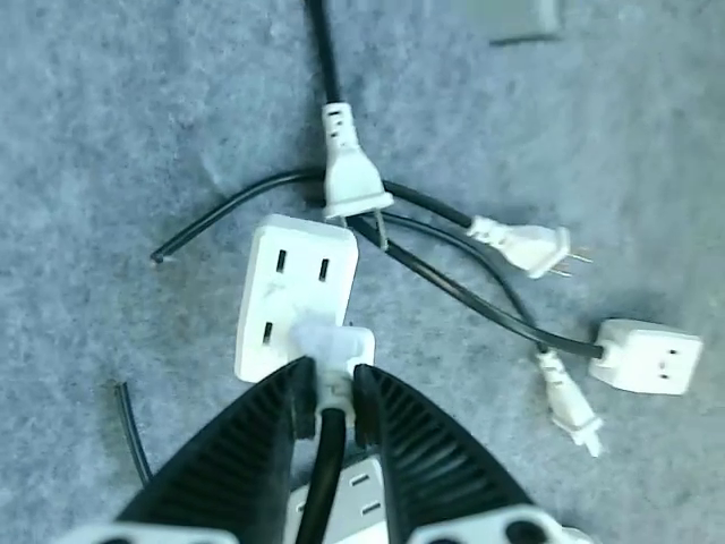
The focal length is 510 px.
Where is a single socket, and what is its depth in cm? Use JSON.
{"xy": [650, 358], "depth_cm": 22.8}
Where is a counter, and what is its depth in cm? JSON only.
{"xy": [114, 135], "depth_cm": 15.9}
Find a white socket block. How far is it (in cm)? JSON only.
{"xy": [289, 297], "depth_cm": 14.5}
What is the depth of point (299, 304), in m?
0.14
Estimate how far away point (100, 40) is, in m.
0.15
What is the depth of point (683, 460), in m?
0.28
